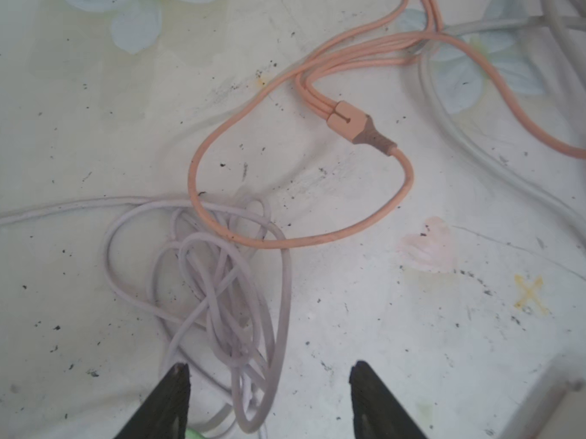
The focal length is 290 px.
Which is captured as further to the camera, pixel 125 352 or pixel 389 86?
pixel 389 86

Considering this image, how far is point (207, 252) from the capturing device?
0.167m

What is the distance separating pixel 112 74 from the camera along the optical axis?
179 mm

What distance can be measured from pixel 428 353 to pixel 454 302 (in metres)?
0.033

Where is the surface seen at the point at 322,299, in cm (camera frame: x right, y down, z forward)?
(1.6, 4.3, 17.1)

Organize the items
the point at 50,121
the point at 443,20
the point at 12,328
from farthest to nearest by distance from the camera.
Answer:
the point at 443,20 → the point at 50,121 → the point at 12,328

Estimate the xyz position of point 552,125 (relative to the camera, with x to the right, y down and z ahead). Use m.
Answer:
(0.180, -0.061, 0.215)

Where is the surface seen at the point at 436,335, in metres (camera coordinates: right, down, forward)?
(0.083, 0.064, 0.177)

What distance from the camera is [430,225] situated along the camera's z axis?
7.43 inches

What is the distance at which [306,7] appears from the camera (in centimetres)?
20.7

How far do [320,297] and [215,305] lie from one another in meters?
0.061

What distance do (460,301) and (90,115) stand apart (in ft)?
0.830

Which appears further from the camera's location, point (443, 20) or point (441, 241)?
point (443, 20)

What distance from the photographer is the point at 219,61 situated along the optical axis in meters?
0.190

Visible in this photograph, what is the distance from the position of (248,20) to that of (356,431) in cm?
22.6

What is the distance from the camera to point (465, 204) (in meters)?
0.195

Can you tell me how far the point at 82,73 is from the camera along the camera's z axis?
17.6cm

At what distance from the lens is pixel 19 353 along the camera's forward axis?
0.143 meters

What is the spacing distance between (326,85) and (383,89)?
0.129 ft

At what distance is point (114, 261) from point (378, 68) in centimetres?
20.7

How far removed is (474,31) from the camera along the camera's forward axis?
0.722 ft

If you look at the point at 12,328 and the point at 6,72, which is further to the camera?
the point at 6,72

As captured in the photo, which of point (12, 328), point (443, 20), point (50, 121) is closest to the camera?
point (12, 328)
